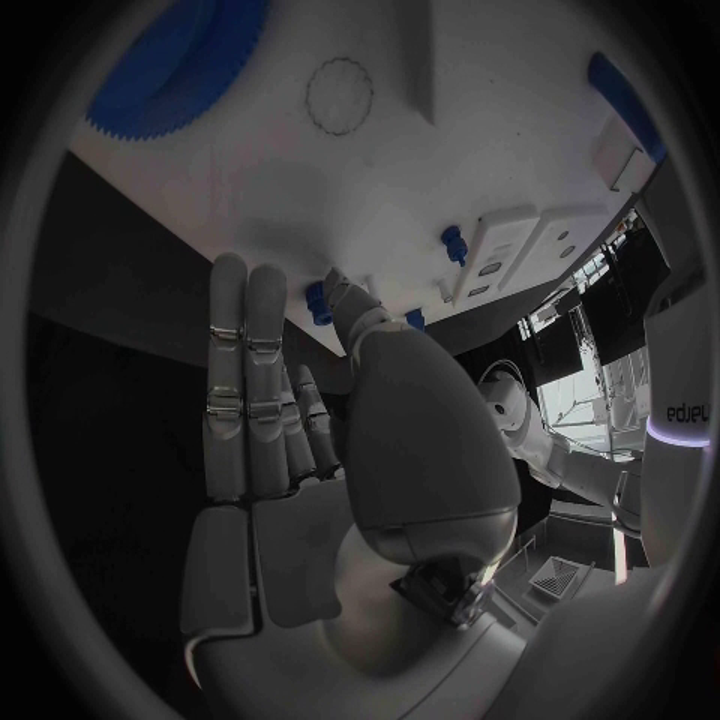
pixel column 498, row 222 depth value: 10 cm.
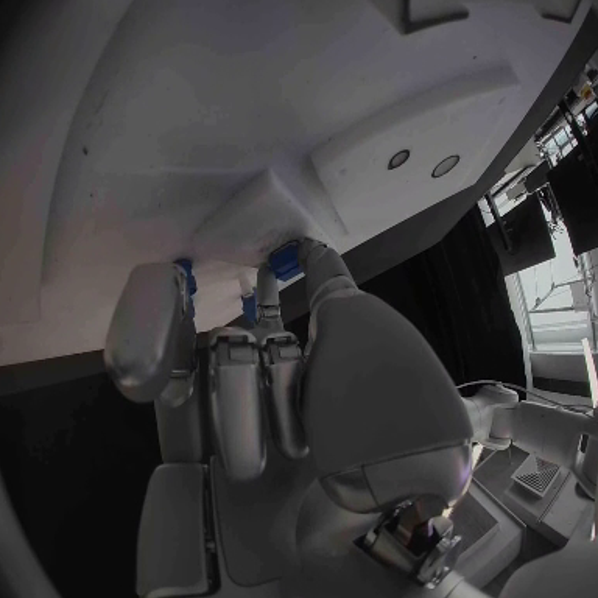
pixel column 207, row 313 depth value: 22 cm.
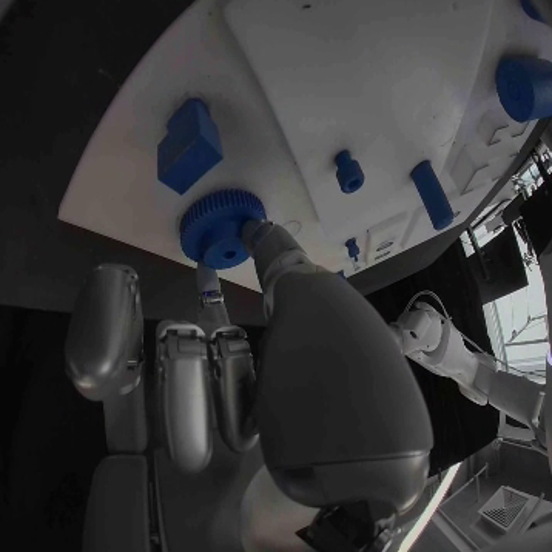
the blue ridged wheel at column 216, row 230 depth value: 12 cm.
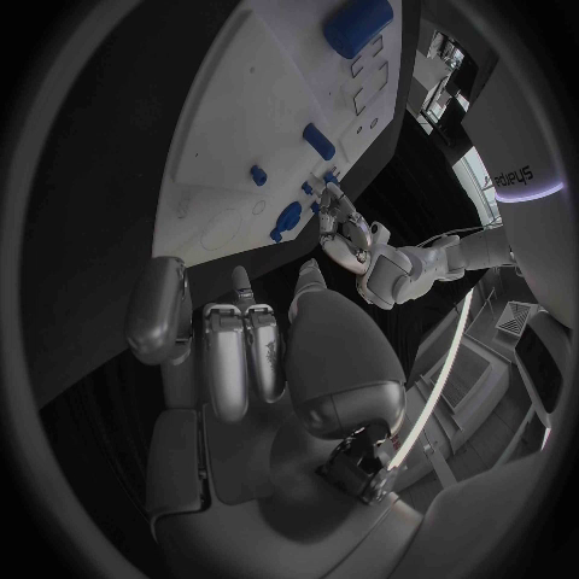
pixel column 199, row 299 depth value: 31 cm.
